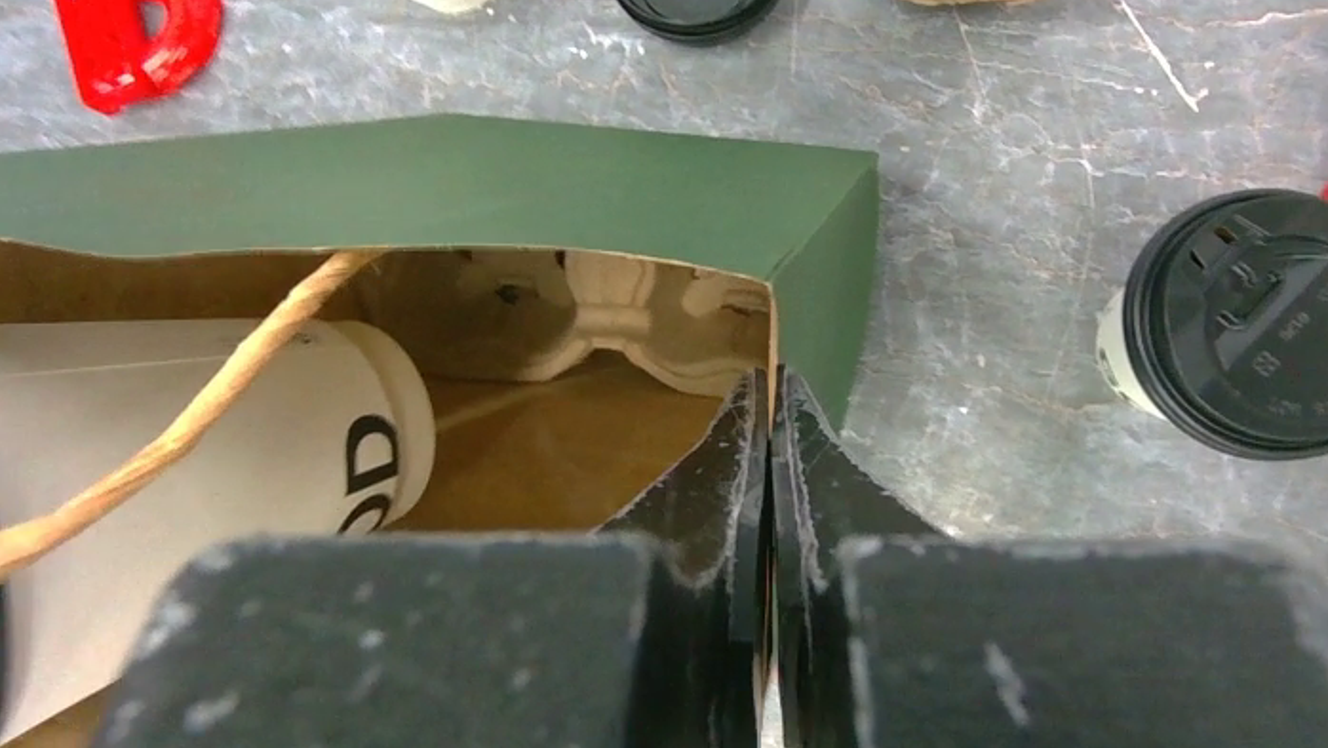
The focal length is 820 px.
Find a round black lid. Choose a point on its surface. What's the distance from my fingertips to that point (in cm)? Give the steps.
Where the fingertips would meet: at (771, 390), depth ~ 15.0 cm
Round black lid: at (1273, 328), depth ~ 26.0 cm
Ahead = object depth - fingertip depth = 26.0 - 15.0 = 11.0 cm
Right of the fingertips ~ 15.9 cm
Down from the fingertips ~ -0.7 cm
Distance = sqrt(ahead**2 + right**2 + down**2) = sqrt(11.0**2 + 15.9**2 + (-0.7)**2) = 19.3 cm
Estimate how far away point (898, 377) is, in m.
0.389
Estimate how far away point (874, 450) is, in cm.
38.6
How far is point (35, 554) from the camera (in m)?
0.124
